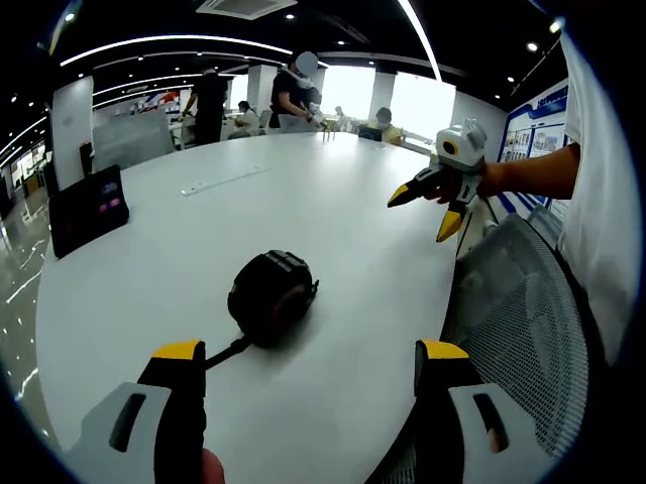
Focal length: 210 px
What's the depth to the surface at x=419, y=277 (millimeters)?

about 316 millimeters

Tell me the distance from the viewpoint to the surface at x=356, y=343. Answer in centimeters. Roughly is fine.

about 22 centimeters

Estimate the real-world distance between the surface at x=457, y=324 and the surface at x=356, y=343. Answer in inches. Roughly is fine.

about 7 inches

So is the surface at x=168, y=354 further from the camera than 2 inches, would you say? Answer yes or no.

yes

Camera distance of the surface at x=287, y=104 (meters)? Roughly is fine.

about 1.32 meters

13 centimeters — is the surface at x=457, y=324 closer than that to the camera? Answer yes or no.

no

